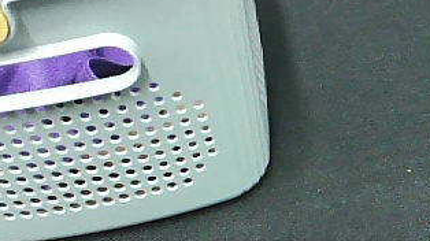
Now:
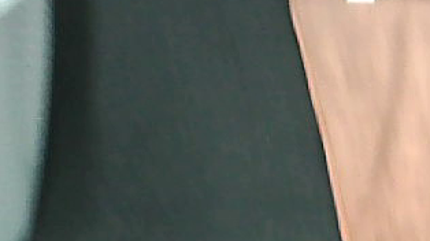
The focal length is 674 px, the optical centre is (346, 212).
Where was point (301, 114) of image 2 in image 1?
out of view
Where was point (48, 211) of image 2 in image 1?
[280, 153]
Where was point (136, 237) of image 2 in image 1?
[344, 161]
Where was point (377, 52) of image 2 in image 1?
out of view
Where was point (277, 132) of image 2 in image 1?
out of view
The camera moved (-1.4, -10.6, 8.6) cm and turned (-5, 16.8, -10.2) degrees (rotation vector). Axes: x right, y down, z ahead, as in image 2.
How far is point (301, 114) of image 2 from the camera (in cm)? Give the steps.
Match in image 1: out of view, so can't triangulate
Depth: about 47.5 cm
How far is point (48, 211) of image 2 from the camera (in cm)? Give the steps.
Match in image 1: (280, 153)
Lens distortion: small
Without the rotation = (280, 153) rotated by (5, -16.8, 10.2) degrees = (86, 56)
Shift in y = 56 - 211 = -155 px
Pixels from centre = 56 - 212 = -156 px
Depth = (focal length * move down - pixels from centre * move ahead) / shift = (674 * (-10.6) - (-156) * 8.6) / (-155) = (-7144.4 - (-1341.6)) / (-155) = -5802.8 / (-155) = 37.4 cm
